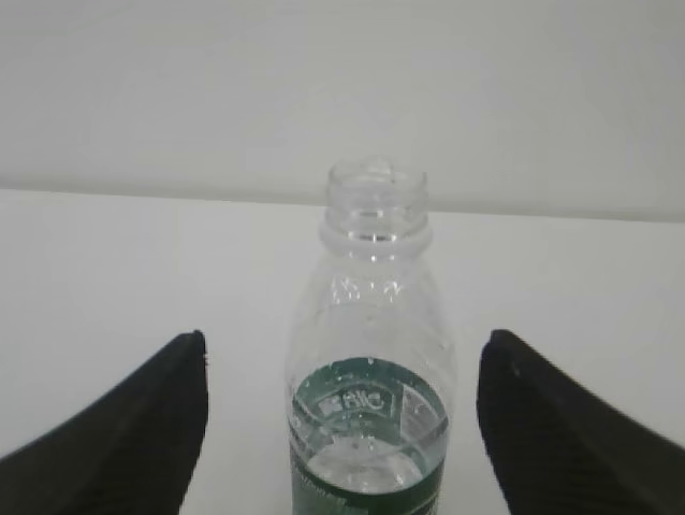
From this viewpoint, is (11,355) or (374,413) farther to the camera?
(11,355)

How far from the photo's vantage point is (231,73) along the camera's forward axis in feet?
1.485

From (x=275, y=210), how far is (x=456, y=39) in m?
0.216

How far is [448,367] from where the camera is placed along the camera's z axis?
0.325 m

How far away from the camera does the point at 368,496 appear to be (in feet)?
0.564

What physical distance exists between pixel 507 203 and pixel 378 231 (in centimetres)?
13.4

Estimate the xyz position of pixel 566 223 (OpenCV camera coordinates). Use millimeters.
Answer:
(200, -31, 472)

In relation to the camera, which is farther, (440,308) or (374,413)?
(440,308)

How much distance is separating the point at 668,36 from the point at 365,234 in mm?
283

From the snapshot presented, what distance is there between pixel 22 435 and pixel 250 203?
0.275 meters

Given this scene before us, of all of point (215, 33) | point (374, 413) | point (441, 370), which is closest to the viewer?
point (374, 413)

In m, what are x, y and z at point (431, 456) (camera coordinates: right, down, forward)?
(0.029, 0.065, 0.176)

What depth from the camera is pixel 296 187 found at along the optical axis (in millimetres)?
510

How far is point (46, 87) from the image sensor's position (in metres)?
0.472

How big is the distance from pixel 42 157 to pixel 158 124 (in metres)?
0.127

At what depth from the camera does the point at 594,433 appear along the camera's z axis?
0.259 feet

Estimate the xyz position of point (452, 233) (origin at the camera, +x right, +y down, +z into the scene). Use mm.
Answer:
(96, -21, 457)

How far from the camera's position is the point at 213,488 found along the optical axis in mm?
259

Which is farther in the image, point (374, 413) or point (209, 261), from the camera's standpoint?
point (209, 261)

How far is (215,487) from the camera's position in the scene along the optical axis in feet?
0.852

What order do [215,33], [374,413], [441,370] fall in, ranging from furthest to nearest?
[215,33] → [441,370] → [374,413]

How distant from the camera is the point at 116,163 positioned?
0.511 m

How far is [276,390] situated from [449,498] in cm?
11.1
